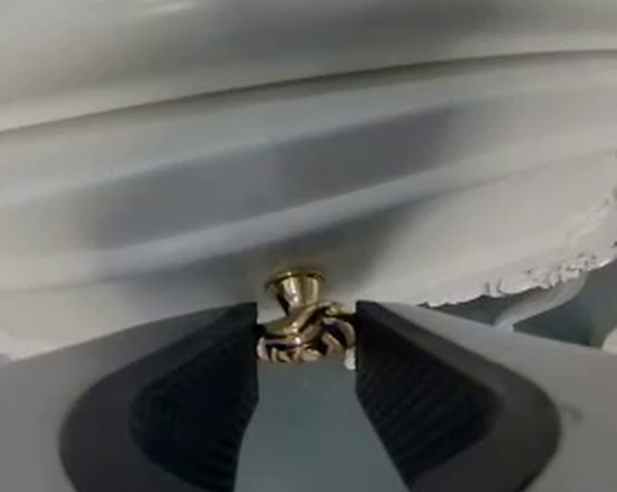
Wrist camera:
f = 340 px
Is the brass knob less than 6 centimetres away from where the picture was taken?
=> nope
